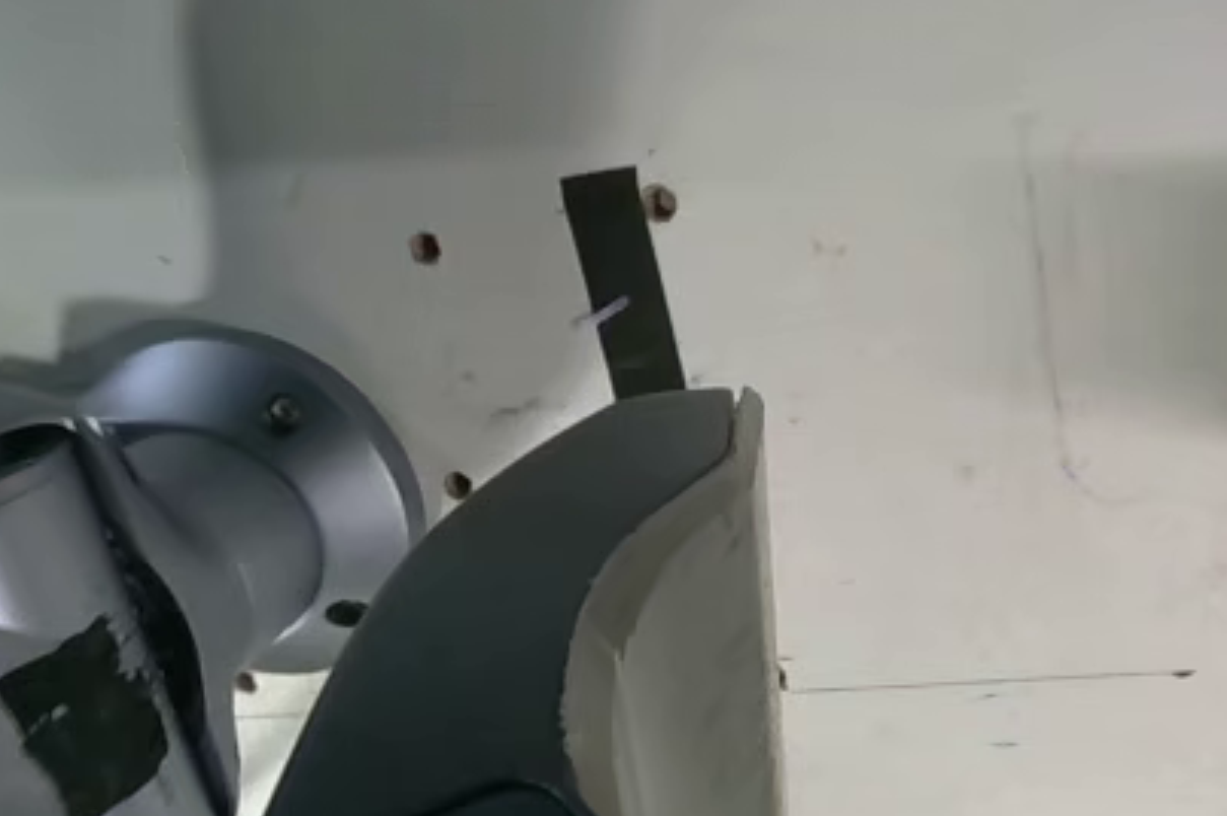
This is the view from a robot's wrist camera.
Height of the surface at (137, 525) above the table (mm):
78
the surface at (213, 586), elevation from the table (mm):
63
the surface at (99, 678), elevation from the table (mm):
102
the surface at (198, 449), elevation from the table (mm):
30
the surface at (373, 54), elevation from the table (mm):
0
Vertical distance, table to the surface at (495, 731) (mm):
227
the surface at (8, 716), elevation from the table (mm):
120
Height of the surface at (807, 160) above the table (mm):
0
